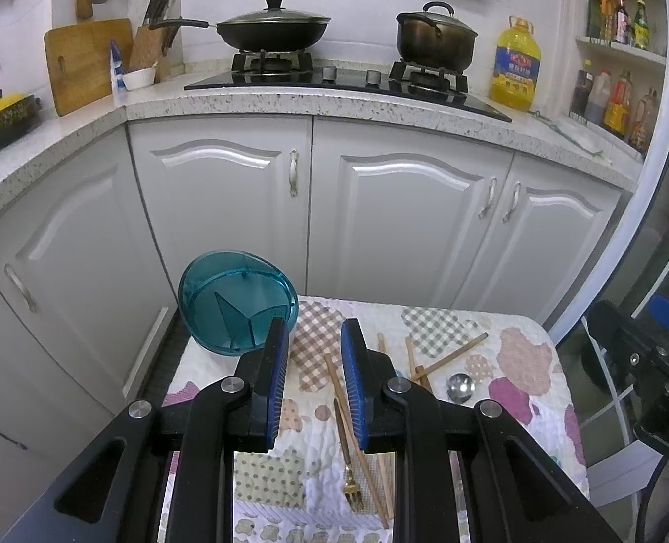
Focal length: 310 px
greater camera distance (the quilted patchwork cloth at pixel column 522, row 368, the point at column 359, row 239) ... The point at column 359, row 239.
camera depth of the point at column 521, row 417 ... 13.2 inches.
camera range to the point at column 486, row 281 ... 32.4 inches.
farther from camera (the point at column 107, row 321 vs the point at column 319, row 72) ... The point at column 319, row 72.
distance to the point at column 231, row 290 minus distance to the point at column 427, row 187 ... -11.5 inches.
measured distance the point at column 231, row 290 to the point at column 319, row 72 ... 27.4 inches.
